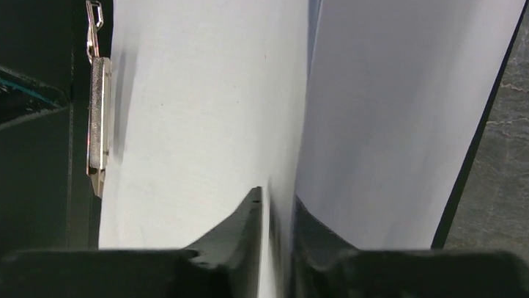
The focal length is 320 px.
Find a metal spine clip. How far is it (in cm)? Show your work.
Pixel: (98, 147)
Opposite edges: (98, 1), (99, 197)
Apparent size = √((99 − 98)² + (197 − 1)²) = 196 px
Real size ≈ 13.3 cm
Depth = focal length × real size ÷ apparent size = 320 × 13.3 ÷ 196 = 21.7 cm
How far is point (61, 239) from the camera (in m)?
0.257
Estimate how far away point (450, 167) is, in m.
0.153
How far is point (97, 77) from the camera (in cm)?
19.8
